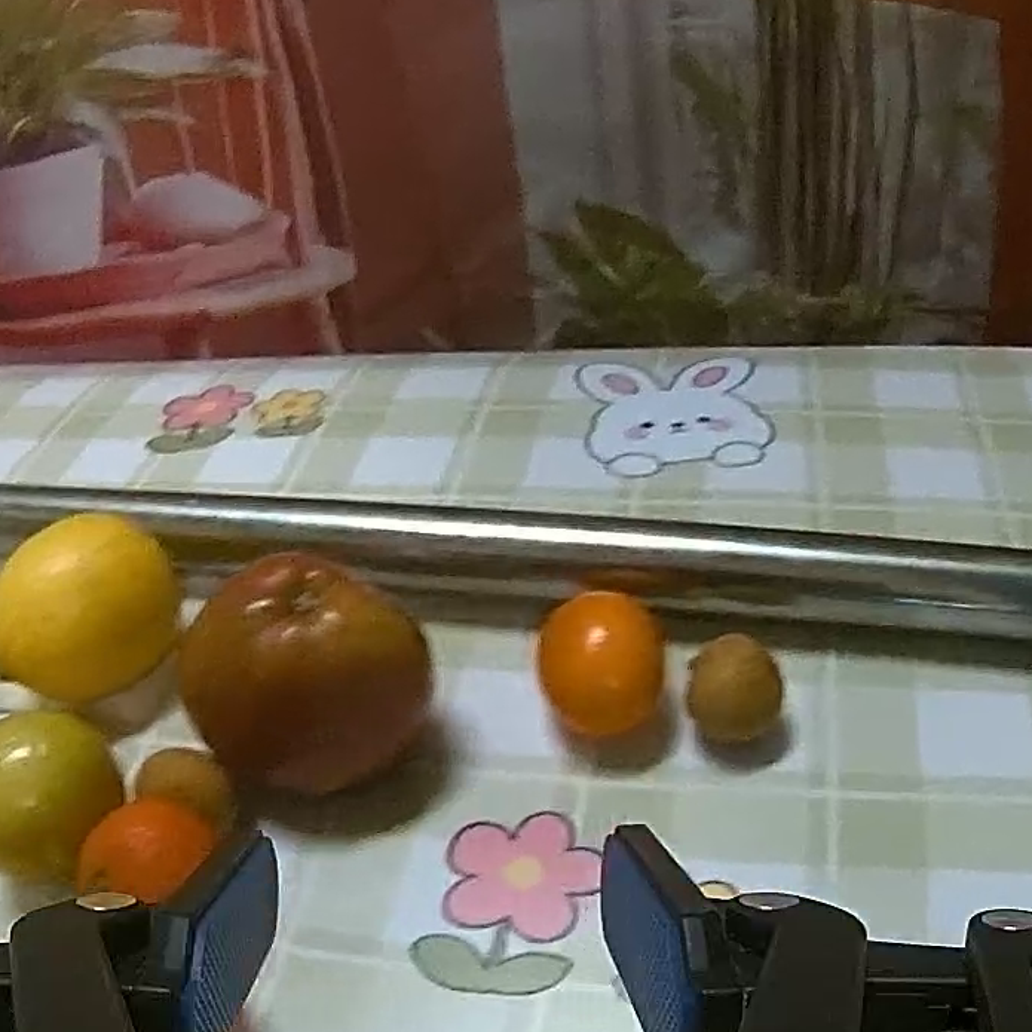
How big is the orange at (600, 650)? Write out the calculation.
Actual span ≈ 3.9 cm
Endpoints: (600, 591), (600, 738)
Span in the image = 738 − 591 = 147 px
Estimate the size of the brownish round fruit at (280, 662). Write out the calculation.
Actual span ≈ 6.4 cm
Endpoints: (206, 605), (400, 755)
Span in the image = √((400 − 206)² + (755 − 605)²) = 245 px
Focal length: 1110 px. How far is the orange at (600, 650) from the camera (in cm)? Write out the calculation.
Depth = focal length × actual span ÷ span in the image = 1110 × 3.9 ÷ 147 = 29.4 cm
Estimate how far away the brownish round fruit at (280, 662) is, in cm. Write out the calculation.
Depth = focal length × actual span ÷ span in the image = 1110 × 6.4 ÷ 245 = 29.0 cm
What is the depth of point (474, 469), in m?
0.41
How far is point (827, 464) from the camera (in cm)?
38.4
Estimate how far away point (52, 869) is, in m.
0.27
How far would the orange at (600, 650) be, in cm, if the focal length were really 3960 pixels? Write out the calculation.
Depth = focal length × actual span ÷ span in the image = 3960 × 3.9 ÷ 147 = 105.1 cm
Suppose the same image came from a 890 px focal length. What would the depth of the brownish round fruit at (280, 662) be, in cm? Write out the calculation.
Depth = focal length × actual span ÷ span in the image = 890 × 6.4 ÷ 245 = 23.2 cm
